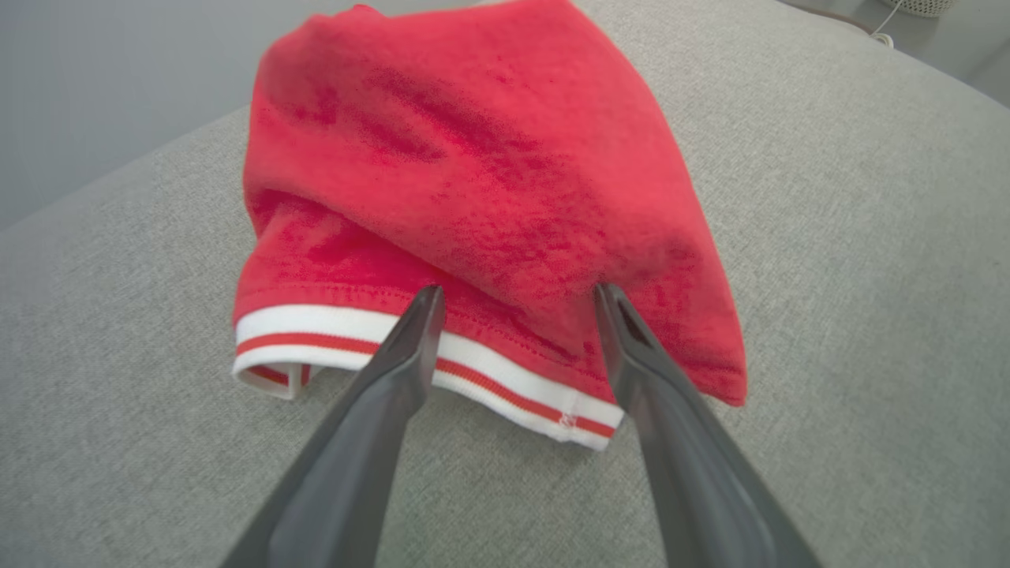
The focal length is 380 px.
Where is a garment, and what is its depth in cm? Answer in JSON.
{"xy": [464, 162], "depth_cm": 9.7}
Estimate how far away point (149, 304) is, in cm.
15.9
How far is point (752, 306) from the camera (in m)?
0.171
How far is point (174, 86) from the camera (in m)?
0.381
